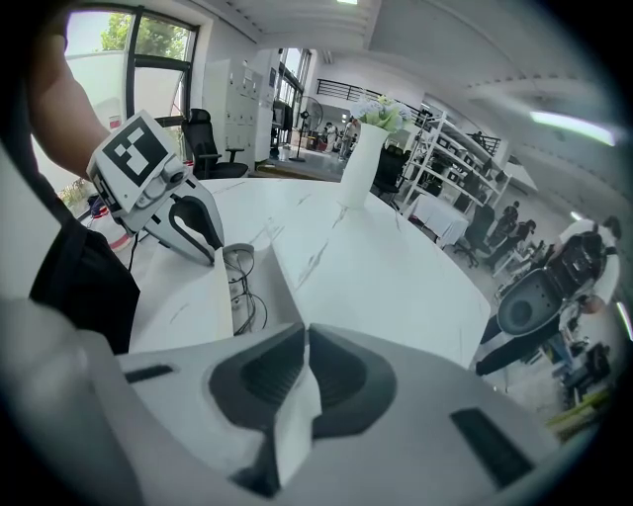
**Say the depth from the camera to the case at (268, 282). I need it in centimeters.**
19.3 cm.

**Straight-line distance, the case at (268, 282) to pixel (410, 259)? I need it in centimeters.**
31.5 cm.

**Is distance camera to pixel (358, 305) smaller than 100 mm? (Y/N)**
N.

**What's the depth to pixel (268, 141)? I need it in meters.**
2.574 m.

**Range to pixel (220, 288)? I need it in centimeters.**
16.1 cm.

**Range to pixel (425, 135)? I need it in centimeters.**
183.8 cm.

